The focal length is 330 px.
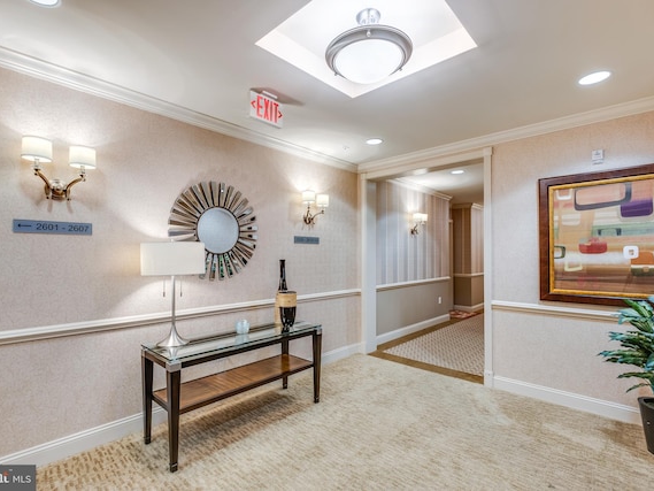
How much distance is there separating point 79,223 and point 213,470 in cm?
184

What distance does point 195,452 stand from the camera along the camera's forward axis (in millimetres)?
2254

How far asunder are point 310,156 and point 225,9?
89.2 inches

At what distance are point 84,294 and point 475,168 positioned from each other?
4.58 meters

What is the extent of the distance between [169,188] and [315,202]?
1605 mm

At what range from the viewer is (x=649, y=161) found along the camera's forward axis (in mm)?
2612

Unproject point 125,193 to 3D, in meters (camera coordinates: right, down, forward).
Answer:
(-1.50, -0.38, 2.48)

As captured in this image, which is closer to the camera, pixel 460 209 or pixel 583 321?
pixel 583 321

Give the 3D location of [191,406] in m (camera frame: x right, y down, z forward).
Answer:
(-0.89, 1.06, 2.19)

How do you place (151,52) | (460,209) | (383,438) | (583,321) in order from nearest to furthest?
(151,52) → (383,438) → (583,321) → (460,209)

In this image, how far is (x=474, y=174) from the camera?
16.2ft

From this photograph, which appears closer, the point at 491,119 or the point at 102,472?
the point at 102,472

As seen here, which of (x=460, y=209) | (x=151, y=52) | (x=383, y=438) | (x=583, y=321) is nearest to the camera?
(x=151, y=52)

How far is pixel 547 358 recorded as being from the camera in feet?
9.99

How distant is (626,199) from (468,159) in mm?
1353

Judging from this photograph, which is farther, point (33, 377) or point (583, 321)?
point (583, 321)

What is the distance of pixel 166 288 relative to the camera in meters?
2.65

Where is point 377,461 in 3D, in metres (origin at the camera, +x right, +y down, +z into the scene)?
(0.33, 1.40, 2.17)

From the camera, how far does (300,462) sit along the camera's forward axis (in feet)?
7.07

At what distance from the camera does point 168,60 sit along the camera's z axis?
2044 millimetres

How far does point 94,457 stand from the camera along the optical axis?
2195mm

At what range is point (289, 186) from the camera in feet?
11.9

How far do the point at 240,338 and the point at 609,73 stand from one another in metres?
3.21
